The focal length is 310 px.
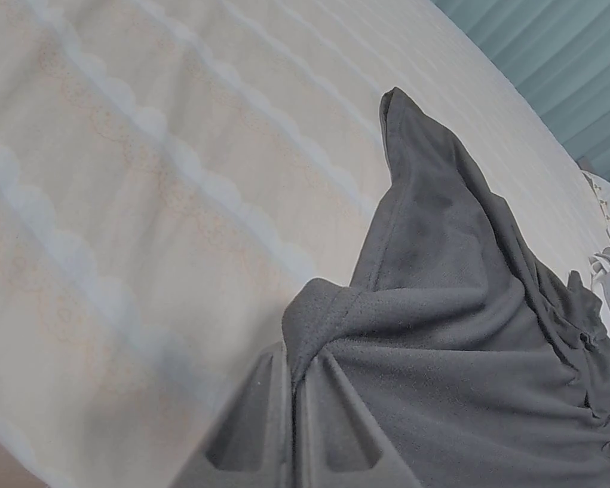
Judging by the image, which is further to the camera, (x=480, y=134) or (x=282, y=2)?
(x=480, y=134)

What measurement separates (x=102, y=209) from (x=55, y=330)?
0.182 ft

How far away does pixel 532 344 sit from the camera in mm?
246

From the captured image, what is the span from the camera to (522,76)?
119.2 centimetres

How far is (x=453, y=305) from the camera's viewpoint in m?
0.191

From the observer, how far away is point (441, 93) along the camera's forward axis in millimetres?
397

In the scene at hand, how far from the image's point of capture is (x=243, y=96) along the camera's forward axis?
0.622 ft

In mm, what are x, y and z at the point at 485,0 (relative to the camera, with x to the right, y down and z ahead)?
(857, -1072, 1032)

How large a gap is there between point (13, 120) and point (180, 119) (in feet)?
0.295

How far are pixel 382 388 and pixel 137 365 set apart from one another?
0.383 ft

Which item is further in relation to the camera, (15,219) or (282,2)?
(282,2)

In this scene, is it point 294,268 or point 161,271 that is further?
point 294,268

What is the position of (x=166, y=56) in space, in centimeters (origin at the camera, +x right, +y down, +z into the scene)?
(-9.0, -12.0, 16.7)

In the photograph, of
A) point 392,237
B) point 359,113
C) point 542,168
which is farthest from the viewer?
point 542,168

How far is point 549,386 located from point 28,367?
36.1 cm

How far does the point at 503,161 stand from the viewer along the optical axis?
426 millimetres

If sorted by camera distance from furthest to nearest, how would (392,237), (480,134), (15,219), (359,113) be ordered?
(480,134) > (359,113) > (392,237) > (15,219)

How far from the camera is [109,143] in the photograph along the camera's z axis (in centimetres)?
13.3

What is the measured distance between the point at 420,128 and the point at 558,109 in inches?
62.36

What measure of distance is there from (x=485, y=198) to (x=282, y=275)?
0.234 metres

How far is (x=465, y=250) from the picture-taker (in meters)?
0.232

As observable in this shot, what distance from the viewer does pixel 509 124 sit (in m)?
0.583

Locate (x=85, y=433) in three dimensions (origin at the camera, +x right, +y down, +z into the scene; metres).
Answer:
(-0.082, 0.076, 0.096)
